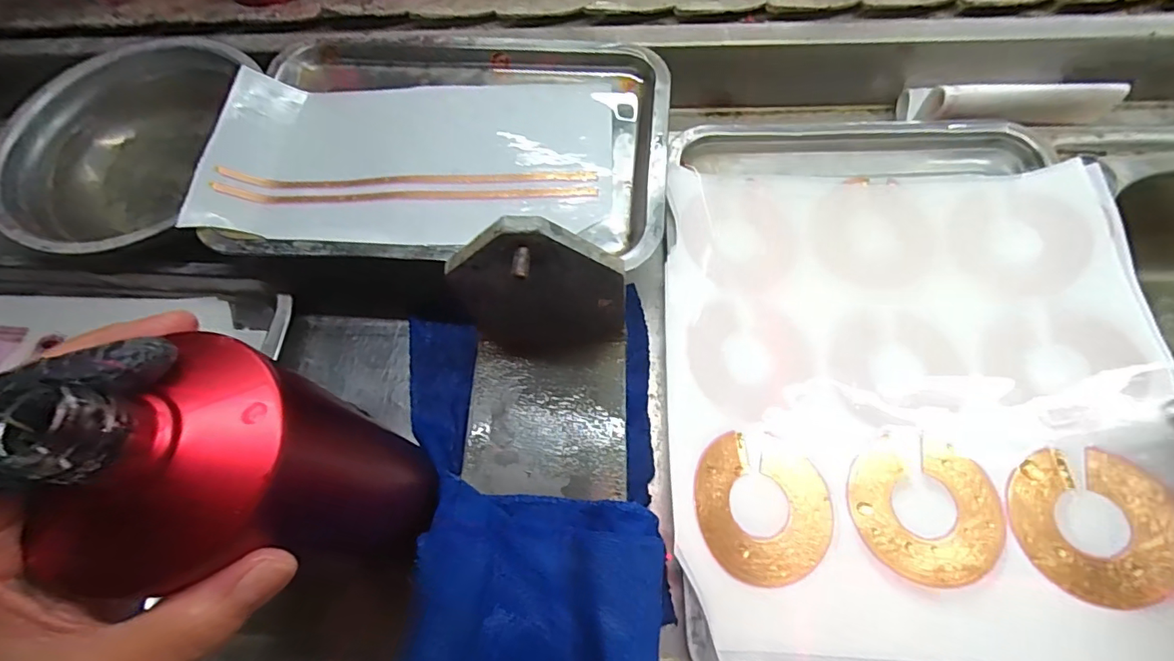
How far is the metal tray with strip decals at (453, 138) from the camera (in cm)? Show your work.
Endpoints: (207, 141), (666, 156)
True size: about 32.8 cm
Size in pixels = sqrt((666 - 207)^2 + (156 - 141)^2) = 459 px
Focal length: about 520 px
Depth = focal length * true size / size in pixels = 520 * 32.8 / 459 = 37.2 cm
